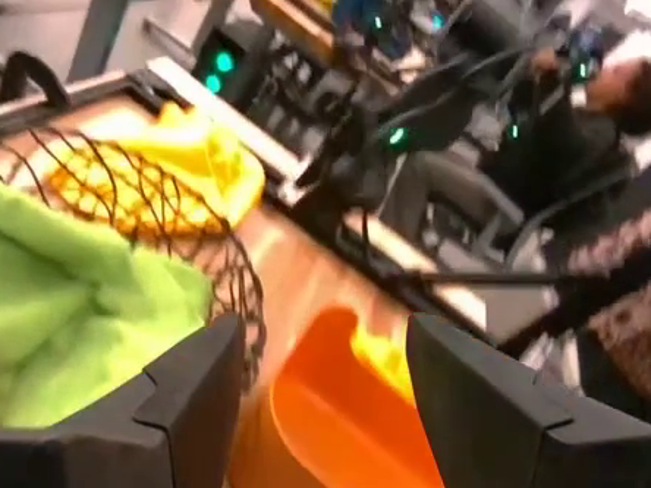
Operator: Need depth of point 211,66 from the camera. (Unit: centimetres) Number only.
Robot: 223.9
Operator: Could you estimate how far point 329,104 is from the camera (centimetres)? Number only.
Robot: 49.2
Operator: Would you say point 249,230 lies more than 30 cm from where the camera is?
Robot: Yes.
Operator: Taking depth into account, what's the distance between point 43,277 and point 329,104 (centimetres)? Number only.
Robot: 31.3
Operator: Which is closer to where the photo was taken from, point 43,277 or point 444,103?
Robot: point 43,277
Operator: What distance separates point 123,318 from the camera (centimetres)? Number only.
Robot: 35.3
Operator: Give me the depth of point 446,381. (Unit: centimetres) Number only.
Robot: 8.6
